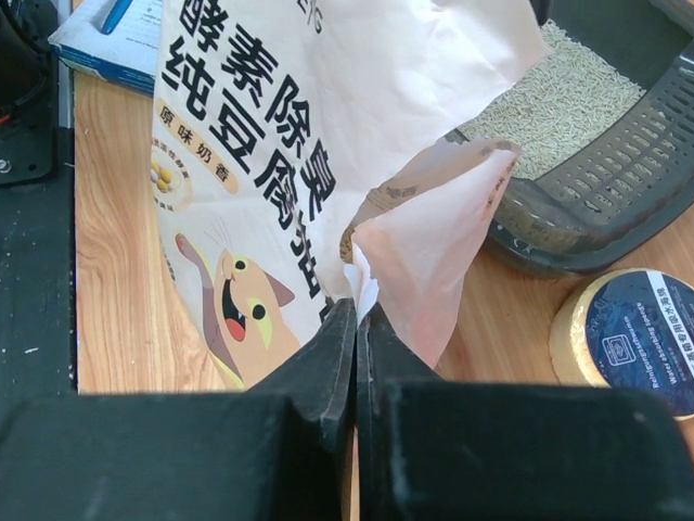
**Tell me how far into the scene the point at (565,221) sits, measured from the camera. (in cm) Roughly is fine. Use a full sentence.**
The z-distance from the camera to the point at (565,221) is 28 cm.

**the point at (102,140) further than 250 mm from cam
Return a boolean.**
true

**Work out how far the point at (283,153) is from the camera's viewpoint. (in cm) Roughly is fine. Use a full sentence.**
Seen from the camera, the point at (283,153) lies at a depth of 15 cm.

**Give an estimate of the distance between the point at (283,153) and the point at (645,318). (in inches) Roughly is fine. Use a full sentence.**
A string stretched from the point at (283,153) to the point at (645,318) would measure 11 in.

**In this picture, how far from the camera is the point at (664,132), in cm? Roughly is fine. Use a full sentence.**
From where the picture was taken, the point at (664,132) is about 32 cm away.

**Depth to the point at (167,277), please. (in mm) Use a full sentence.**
The range from the camera to the point at (167,277) is 354 mm.

